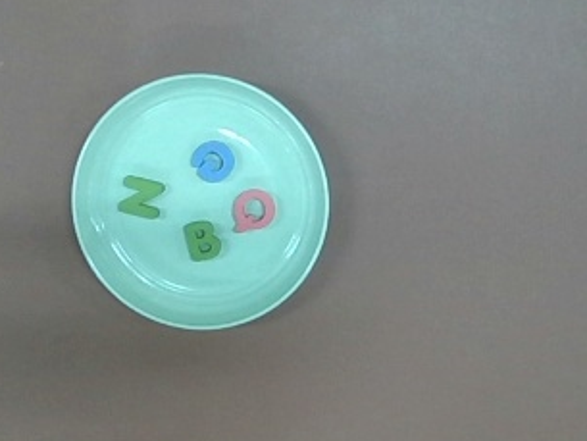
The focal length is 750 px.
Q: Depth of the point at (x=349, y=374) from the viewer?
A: approximately 61.9 cm
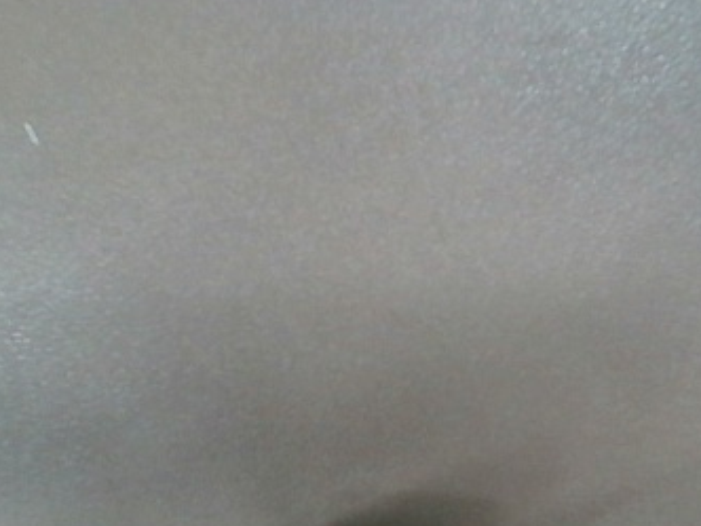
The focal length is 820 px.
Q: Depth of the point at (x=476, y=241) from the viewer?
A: approximately 14.0 cm
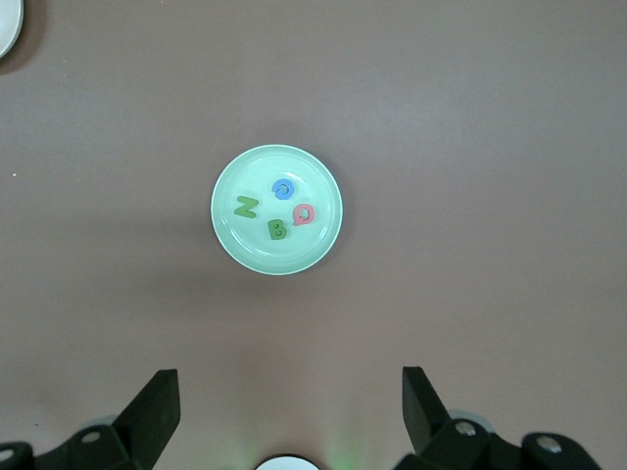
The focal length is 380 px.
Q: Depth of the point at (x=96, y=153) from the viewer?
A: approximately 58.6 cm
